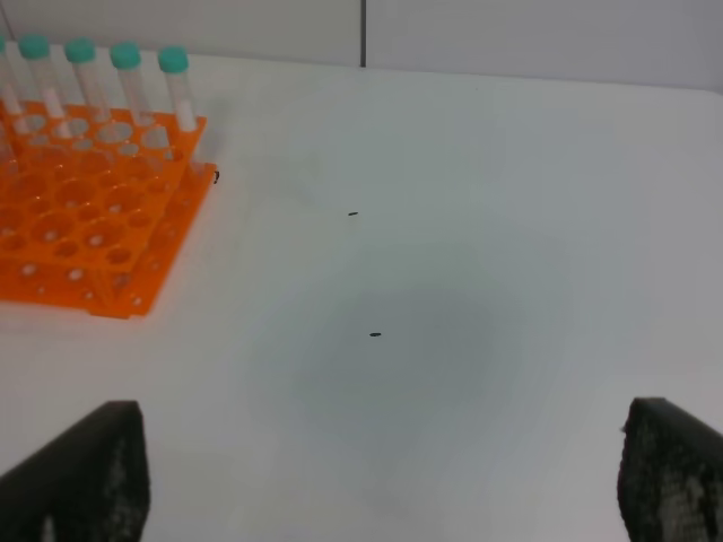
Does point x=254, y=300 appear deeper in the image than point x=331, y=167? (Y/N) N.
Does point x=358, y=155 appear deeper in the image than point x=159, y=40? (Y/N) N.
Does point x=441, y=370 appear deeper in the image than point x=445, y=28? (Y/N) N.
